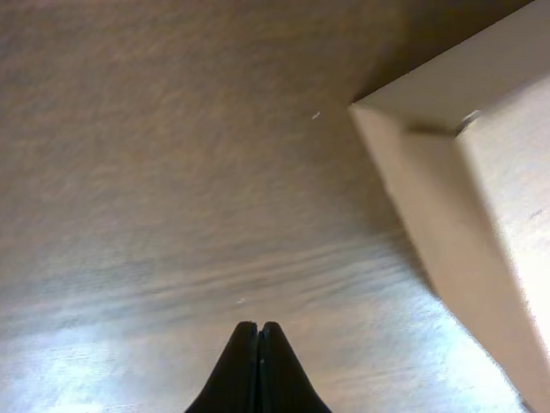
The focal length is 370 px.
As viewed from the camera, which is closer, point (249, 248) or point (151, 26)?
point (151, 26)

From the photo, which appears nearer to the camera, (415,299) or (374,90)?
(374,90)

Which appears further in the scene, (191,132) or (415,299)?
(415,299)

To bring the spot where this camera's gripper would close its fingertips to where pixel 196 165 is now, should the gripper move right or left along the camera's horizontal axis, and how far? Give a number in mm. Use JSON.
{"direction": "left", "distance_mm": 37}

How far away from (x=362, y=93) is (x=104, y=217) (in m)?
0.149

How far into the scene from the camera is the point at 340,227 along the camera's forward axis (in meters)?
0.208

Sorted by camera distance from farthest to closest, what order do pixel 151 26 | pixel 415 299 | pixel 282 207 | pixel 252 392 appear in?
1. pixel 415 299
2. pixel 282 207
3. pixel 151 26
4. pixel 252 392

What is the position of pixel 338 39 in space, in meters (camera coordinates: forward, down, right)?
(0.179, -0.080, 0.030)

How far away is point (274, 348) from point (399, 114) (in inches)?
3.58

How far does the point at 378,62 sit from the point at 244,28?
6.7 centimetres

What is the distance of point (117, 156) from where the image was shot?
0.614 feet

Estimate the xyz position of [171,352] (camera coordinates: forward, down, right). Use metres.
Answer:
(0.224, 0.089, -0.063)

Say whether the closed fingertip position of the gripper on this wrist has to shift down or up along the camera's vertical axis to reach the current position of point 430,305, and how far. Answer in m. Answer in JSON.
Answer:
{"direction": "down", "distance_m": 0.026}

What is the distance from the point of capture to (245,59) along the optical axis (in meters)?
0.179

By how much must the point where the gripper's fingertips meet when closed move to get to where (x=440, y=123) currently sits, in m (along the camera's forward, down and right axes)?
(0.005, -0.056, 0.048)

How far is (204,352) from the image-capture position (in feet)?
0.739

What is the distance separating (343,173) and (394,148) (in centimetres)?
5.0

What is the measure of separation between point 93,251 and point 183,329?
69mm

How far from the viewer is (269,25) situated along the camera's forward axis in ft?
0.576

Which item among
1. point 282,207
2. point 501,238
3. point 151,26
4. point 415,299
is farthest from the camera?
point 415,299

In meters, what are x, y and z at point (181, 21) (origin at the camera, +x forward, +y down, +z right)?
(0.172, -0.087, -0.044)

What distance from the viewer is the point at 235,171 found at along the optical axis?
19.4cm

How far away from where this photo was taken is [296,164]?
196 mm

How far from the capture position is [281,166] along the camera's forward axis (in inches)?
7.70

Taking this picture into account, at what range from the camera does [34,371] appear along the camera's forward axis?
0.726 feet

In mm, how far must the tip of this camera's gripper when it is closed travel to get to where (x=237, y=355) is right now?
23

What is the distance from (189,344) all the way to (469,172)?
0.615 feet
